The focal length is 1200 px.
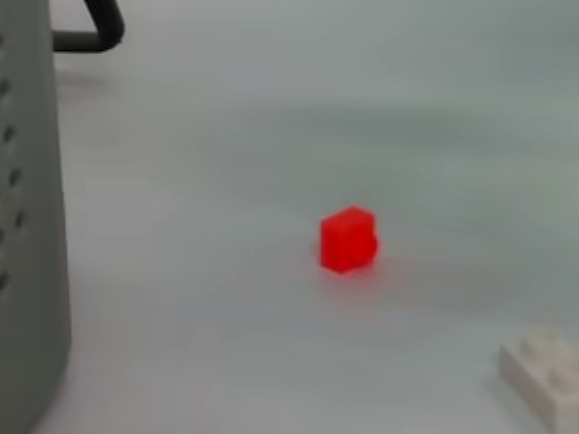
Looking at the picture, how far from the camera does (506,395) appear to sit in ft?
1.029

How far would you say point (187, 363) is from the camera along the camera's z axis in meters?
0.335

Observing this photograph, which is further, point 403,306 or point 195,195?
point 195,195

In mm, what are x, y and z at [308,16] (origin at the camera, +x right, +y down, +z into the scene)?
(10, -109, 652)

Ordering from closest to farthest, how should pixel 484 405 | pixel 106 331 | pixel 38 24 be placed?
pixel 38 24, pixel 484 405, pixel 106 331

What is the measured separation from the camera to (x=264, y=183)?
0.447 metres

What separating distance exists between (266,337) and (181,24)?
1.083 ft

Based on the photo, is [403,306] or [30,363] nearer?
[30,363]

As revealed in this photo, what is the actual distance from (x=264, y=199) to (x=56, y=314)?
0.146 meters

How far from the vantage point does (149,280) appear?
14.95 inches

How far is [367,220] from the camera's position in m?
0.379

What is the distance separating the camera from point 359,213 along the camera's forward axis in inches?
15.04

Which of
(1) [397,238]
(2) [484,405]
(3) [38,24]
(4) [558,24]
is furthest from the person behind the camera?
(4) [558,24]

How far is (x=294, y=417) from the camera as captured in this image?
0.309 meters

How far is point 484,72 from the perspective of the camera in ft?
1.835

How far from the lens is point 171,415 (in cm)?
31.3

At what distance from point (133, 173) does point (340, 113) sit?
99 millimetres

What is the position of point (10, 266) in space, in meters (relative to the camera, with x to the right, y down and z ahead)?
(-0.061, 0.011, 0.274)

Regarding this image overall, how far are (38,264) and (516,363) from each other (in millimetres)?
123

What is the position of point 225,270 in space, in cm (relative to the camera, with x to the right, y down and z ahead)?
(-2.0, 1.7, 38.5)

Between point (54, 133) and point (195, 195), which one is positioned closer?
point (54, 133)

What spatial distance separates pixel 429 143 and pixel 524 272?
4.46 inches

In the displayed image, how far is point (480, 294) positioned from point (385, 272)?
32mm
